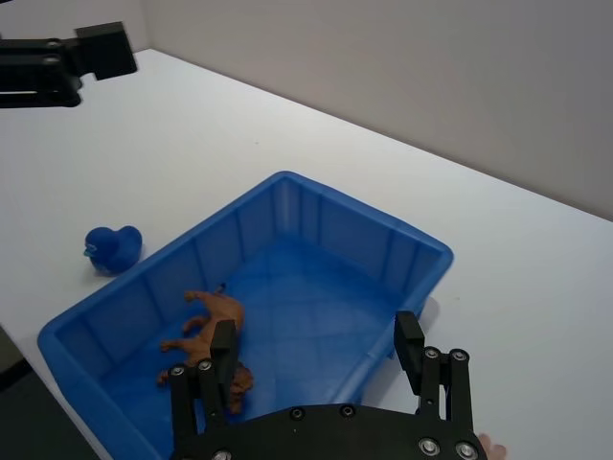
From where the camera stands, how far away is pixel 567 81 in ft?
1.28

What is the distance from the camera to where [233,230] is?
327 mm

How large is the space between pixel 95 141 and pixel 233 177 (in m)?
0.22

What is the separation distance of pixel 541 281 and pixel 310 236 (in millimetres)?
226

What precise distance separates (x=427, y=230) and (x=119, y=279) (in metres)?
0.30

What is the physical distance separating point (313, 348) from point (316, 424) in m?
0.20

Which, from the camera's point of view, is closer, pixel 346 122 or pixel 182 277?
pixel 182 277

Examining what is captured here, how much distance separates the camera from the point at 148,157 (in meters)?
0.50

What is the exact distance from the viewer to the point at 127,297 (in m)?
0.26

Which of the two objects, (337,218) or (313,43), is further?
(313,43)

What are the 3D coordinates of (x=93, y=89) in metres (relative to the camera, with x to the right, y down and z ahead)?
(-0.363, -0.242, 0.642)

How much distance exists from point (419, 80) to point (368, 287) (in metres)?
0.30

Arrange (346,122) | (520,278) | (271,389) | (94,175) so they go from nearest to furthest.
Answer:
1. (271,389)
2. (520,278)
3. (94,175)
4. (346,122)

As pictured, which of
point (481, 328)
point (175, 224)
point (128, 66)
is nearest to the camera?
point (128, 66)

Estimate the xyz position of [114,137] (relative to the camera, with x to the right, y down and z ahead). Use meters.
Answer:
(-0.272, -0.133, 0.535)

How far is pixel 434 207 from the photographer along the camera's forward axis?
439 millimetres

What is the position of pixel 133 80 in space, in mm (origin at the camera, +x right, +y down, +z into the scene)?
(-310, -270, 677)

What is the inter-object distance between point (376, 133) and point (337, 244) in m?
0.27

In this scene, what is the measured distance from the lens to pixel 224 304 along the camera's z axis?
0.29m

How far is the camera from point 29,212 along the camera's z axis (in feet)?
1.35

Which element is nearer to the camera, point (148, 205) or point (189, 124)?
point (148, 205)

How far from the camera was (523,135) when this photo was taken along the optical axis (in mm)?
446

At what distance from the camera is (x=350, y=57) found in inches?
21.19
